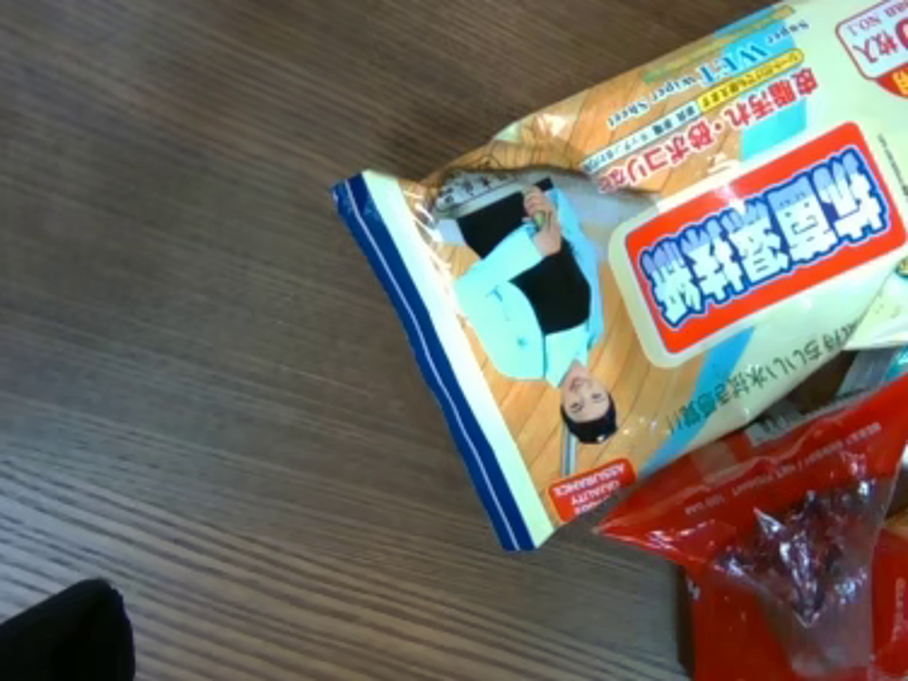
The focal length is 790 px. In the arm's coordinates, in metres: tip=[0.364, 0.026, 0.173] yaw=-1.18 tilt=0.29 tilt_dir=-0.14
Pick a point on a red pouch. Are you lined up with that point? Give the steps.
Red pouch: at (766, 522)
Where the gripper would land: (447, 354)
Gap right in the picture ≈ 0.096 m
Gap up in the picture ≈ -0.049 m
Picture right, in the arm's axes = (cos(yaw), sin(yaw)) = (cos(-1.18), sin(-1.18)) = (0.381, -0.925)
Picture up, in the arm's axes = (-sin(yaw), cos(yaw)) = (0.925, 0.381)
Move = gap right * picture right + gap up * picture up = 0.096 * (0.381, -0.925) + (-0.049) * (0.925, 0.381) = (-0.009, -0.107) m
Target = tip + move = (0.364, 0.026) + (-0.009, -0.107) = (0.355, -0.081) m
Length of the move = sqrt((-0.009)^2 + (-0.107)^2) = 0.107 m
Lined up (within 0.02 m)? 0.107 >= 0.02, so no
